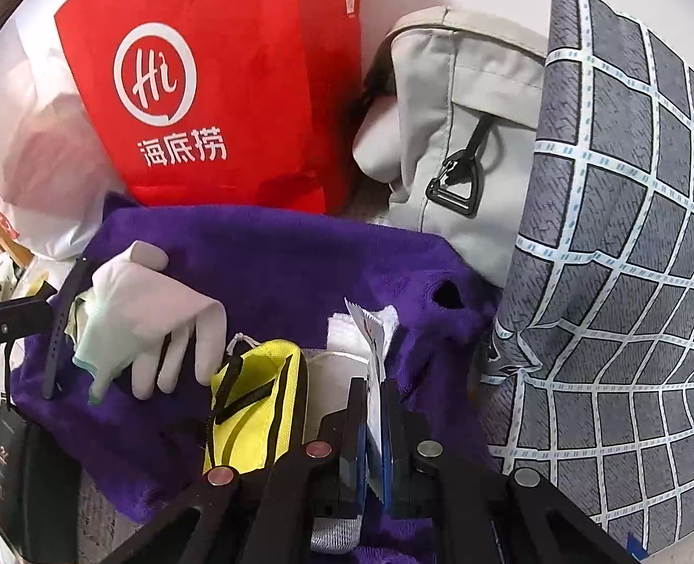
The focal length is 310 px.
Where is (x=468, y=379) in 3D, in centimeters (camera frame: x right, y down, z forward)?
(6.5, 5.2, 15.3)

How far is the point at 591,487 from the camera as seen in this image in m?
0.106

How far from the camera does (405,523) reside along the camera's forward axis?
0.104 m

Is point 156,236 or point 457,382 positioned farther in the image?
point 156,236

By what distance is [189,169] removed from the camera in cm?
21.7

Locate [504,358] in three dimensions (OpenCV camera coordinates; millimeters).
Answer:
(79, 38, 140)

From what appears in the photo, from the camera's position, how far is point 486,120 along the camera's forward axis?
0.471 feet

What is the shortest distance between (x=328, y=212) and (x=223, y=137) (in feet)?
0.324

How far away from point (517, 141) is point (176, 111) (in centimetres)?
21.8

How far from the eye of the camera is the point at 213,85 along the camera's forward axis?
0.512ft

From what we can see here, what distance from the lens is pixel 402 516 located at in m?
0.060

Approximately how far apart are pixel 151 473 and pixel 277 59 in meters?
0.251

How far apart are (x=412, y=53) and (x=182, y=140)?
167 millimetres

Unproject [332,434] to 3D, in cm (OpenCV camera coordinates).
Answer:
(-0.5, 4.4, 8.3)

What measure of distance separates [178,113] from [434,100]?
16.9 centimetres

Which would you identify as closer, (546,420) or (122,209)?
(546,420)

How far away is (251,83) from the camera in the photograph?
0.154m

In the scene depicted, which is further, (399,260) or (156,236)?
(156,236)

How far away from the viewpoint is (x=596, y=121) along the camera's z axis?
0.257ft

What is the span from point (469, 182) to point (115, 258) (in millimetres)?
263

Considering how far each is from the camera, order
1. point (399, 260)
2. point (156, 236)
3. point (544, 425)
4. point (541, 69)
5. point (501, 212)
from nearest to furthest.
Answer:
point (541, 69) < point (544, 425) < point (501, 212) < point (399, 260) < point (156, 236)

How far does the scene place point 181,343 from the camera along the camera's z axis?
182 millimetres

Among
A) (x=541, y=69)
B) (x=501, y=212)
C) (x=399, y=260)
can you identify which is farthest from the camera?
(x=399, y=260)
